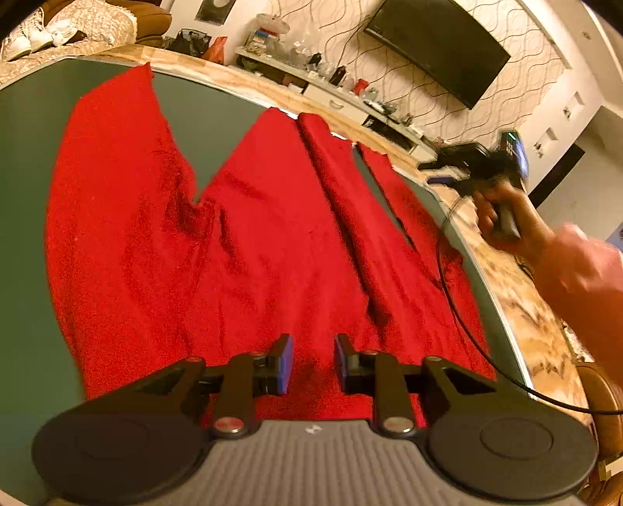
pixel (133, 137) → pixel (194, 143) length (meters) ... 0.06
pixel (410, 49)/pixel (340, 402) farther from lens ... pixel (410, 49)
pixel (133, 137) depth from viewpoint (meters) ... 0.21
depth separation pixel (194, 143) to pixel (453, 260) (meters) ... 0.13
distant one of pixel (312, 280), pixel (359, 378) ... pixel (312, 280)
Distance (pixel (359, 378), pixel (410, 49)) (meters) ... 2.34
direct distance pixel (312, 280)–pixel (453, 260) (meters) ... 0.26
